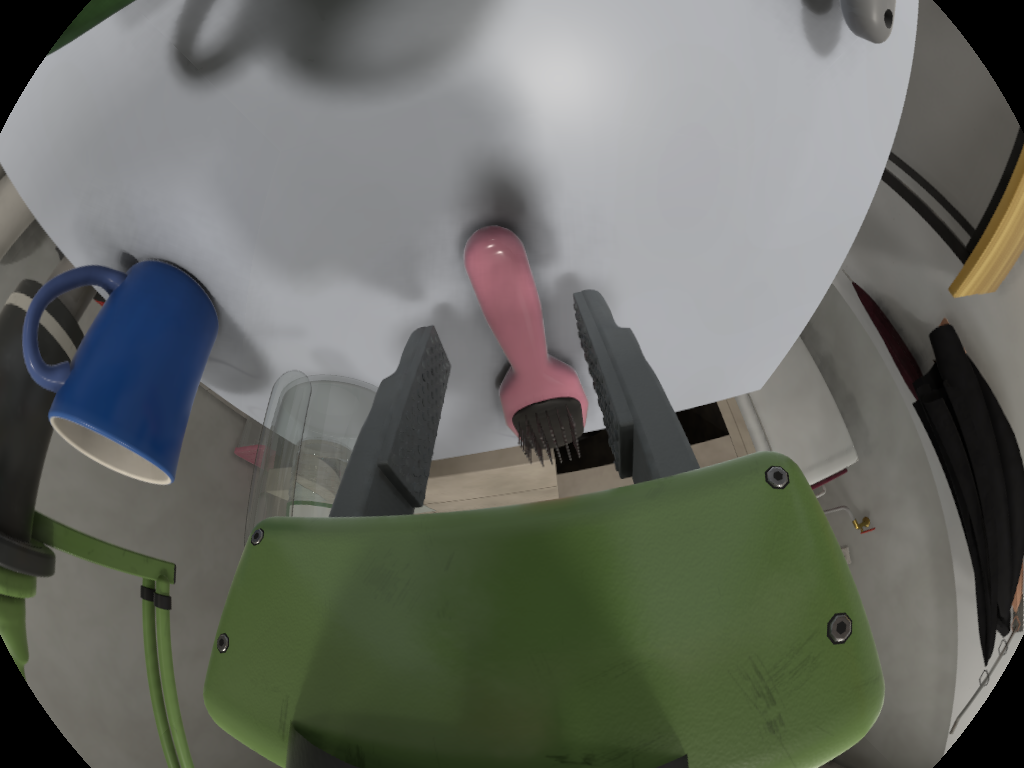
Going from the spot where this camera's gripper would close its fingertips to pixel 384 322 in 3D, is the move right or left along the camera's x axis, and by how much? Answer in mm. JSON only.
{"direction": "left", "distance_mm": 68}

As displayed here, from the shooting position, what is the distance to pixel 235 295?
13.8 centimetres

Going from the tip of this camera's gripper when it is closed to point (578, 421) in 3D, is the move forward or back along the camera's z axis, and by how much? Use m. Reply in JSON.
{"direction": "forward", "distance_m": 0.126}

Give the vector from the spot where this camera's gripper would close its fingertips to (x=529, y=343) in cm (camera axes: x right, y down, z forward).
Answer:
(1.1, 0.5, 3.8)

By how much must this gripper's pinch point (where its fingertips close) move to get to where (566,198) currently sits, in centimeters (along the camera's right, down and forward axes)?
(2.5, -5.1, -1.5)

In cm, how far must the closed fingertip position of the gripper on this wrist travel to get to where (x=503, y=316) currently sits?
1.8

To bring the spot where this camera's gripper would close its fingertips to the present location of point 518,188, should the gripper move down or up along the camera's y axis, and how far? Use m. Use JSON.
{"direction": "up", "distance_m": 0.052}

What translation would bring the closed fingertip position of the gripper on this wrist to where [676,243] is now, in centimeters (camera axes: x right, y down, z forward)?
(8.6, -4.5, 0.8)

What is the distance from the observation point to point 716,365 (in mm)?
262

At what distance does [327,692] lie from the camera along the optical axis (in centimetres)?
2.8

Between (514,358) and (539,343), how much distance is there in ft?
0.056

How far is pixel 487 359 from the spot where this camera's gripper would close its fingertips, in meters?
0.077

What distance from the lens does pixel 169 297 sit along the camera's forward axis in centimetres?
10.3

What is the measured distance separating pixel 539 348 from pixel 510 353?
0.053 feet

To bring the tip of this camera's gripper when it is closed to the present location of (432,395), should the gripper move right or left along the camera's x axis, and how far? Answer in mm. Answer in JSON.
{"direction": "left", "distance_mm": 26}

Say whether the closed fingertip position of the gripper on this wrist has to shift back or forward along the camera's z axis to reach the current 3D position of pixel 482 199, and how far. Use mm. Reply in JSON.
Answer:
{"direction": "back", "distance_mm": 18}

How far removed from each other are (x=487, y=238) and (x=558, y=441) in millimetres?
205

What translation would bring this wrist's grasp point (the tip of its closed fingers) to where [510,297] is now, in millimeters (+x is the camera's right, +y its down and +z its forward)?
(1, -12, 8)

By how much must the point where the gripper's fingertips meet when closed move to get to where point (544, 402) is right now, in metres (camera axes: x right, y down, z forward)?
(0.024, 0.039, 0.091)

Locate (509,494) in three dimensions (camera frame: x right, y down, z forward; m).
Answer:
(-0.005, 0.214, 0.643)
